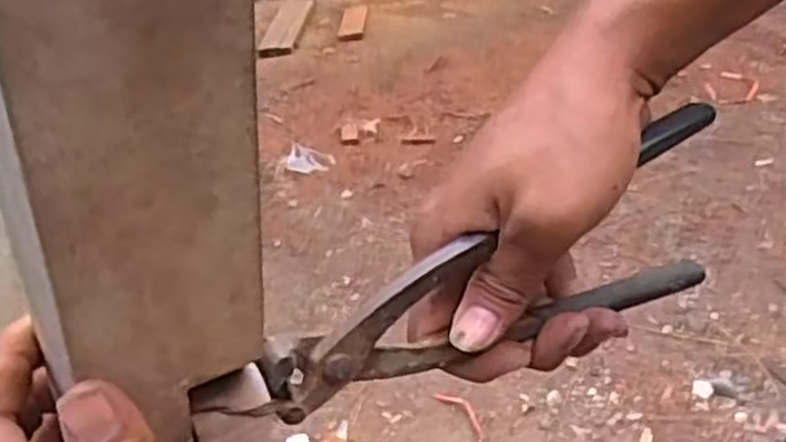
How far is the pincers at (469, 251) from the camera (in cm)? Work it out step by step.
Endpoints: (265, 377), (715, 120)
Physical size ≈ 20.5 cm
Size in pixels = √((715 - 265)² + (377 - 120)²) = 518 px
Focal length ≈ 860 px
Depth = focal length · physical size / size in pixels = 860 · 20.5 / 518 = 34.0 cm
